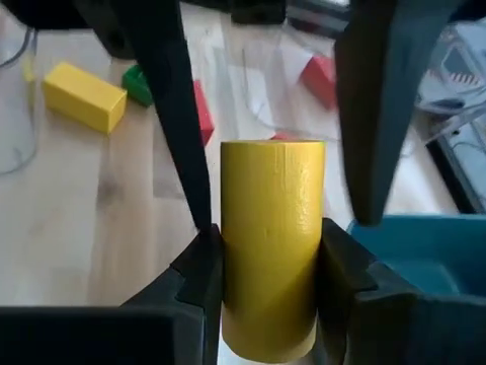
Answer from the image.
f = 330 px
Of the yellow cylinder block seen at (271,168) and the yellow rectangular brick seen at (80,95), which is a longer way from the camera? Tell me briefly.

Farther: the yellow rectangular brick

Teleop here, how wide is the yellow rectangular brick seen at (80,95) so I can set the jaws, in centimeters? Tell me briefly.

4.2 centimetres wide.

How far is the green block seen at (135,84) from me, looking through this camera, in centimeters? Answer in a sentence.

It's roughly 30.4 centimetres from the lens.

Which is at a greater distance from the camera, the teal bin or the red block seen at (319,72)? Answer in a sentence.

The farther one is the red block.

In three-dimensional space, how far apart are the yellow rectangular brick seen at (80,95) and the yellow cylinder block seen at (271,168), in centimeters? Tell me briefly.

approx 23.3 centimetres

